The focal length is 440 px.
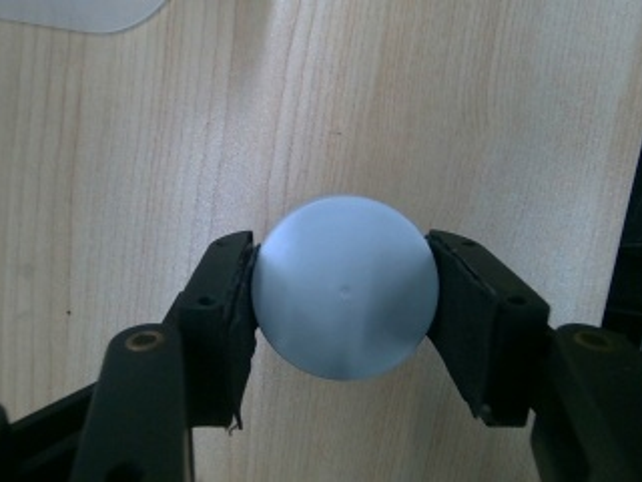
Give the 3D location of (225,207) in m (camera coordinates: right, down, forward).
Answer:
(-0.032, -0.011, 0.144)

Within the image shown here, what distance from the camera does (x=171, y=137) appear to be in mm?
141

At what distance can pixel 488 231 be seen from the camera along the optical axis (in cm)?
14.7

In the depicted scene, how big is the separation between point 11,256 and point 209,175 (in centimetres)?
7.5

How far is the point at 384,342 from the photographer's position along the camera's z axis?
0.086 m

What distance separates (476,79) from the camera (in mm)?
142

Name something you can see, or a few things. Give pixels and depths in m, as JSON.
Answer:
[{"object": "round pale blue ball", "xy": [346, 288], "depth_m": 0.085}]

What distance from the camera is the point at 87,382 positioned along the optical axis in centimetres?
14.9

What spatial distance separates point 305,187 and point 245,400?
77 millimetres

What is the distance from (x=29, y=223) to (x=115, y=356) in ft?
0.352

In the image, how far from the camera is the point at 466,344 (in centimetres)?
8.2

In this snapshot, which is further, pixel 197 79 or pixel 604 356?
pixel 197 79

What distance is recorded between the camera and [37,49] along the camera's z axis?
136 millimetres

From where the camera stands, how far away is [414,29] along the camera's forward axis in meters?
0.139

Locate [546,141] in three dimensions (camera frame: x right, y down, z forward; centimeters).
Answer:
(7.3, -3.2, 14.5)

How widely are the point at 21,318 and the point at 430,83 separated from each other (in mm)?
160

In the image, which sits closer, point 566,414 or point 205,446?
point 566,414
